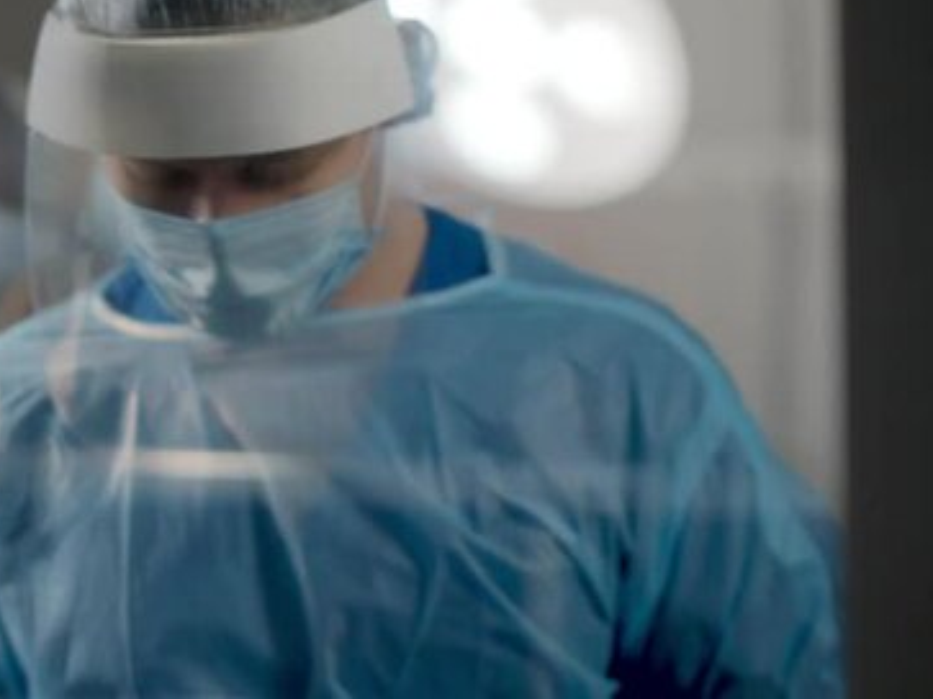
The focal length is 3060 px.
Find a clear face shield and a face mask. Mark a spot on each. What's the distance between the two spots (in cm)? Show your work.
Clear face shield: at (217, 165), depth ≈ 164.9 cm
Face mask: at (250, 260), depth ≈ 165.8 cm
Offset in the image plane ≈ 5.5 cm
Depth offset = 165.8 - 164.9 = 0.9 cm
Total distance = √(offset in the image plane² + depth offset²) = √(5.5² + 0.9²) = 5.6 cm
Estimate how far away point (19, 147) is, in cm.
177.9
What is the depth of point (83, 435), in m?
1.744
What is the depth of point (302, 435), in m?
1.712
